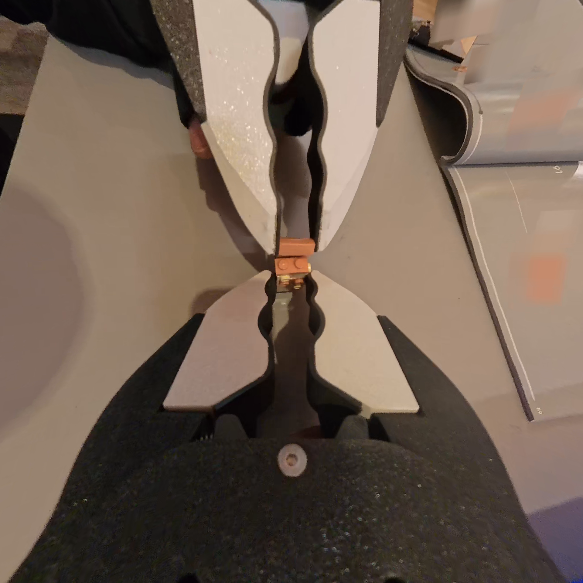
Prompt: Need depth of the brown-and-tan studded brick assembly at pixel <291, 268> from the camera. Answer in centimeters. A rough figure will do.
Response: 11

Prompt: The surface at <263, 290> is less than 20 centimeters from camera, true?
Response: Yes

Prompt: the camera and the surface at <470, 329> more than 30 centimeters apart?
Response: No

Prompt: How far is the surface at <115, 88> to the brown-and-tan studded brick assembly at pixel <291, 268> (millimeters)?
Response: 220

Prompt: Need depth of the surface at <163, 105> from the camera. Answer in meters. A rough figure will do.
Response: 0.19

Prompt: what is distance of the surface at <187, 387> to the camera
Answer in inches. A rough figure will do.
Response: 3

